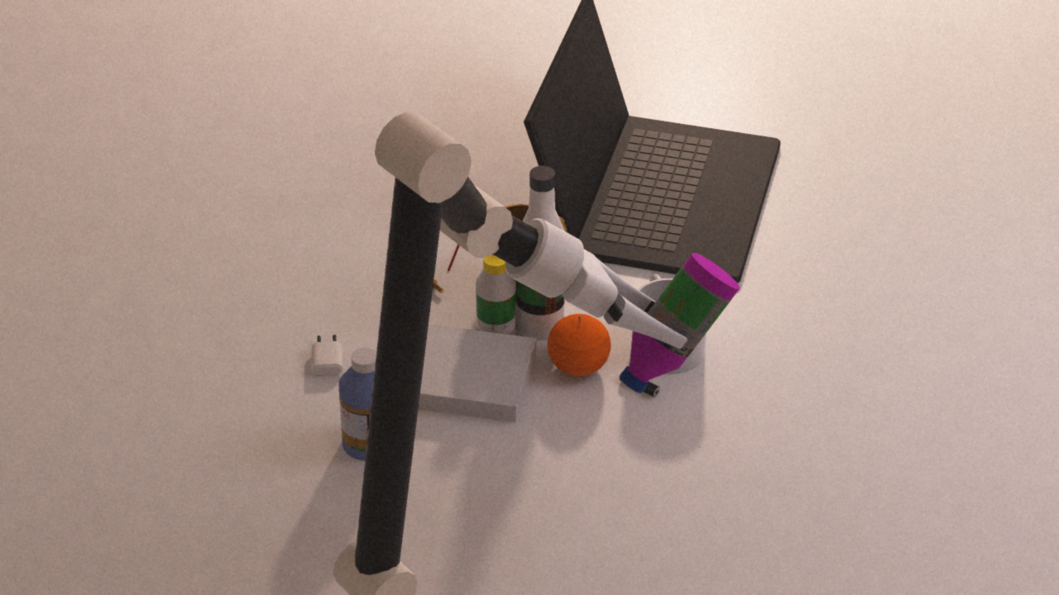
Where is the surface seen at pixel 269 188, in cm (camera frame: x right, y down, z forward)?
(-35.1, -14.8, 281.6)

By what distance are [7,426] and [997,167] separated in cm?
136.5

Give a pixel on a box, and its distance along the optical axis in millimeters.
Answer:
[476,373], 2482 millimeters

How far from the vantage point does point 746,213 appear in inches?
108.68

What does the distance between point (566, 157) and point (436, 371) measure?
1.235ft

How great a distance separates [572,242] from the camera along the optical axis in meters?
2.11

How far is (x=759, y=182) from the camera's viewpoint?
9.241ft

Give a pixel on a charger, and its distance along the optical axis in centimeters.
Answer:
[327,357], 251.4 centimeters

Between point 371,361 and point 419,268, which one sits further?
point 371,361

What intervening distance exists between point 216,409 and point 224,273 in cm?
26.1

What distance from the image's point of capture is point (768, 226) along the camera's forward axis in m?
2.76

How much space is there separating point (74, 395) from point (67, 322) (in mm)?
140

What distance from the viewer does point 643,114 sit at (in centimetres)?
296.5

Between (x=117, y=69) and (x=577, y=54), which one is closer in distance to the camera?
(x=577, y=54)

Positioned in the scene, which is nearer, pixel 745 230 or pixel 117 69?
pixel 745 230

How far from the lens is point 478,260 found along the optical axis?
2.69 metres

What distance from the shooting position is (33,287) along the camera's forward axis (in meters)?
2.64

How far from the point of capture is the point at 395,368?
192.0cm

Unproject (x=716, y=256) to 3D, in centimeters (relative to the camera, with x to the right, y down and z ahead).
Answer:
(24.0, -5.3, 268.7)
